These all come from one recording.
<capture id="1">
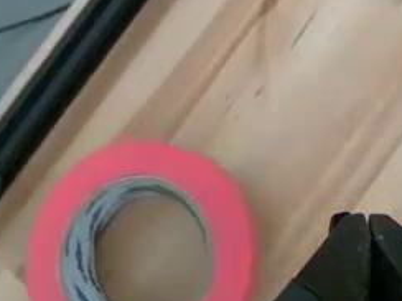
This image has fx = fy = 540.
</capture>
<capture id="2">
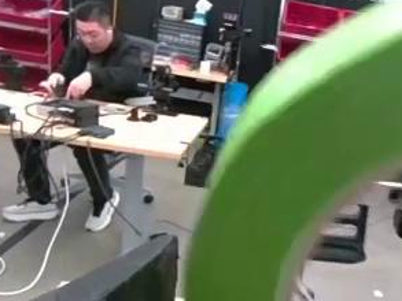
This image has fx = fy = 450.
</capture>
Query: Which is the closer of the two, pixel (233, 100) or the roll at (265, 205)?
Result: roll at (265, 205)
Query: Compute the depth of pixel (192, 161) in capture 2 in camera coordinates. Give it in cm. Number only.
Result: 221.9
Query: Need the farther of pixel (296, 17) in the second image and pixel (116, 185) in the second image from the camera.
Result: pixel (296, 17) in the second image
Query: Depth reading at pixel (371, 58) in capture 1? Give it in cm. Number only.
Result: 30.2
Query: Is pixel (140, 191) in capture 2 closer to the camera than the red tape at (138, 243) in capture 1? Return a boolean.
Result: False
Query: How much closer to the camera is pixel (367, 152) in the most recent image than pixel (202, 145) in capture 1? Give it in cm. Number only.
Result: 26.3
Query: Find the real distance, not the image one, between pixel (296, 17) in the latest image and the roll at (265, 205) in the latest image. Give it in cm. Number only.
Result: 482.9
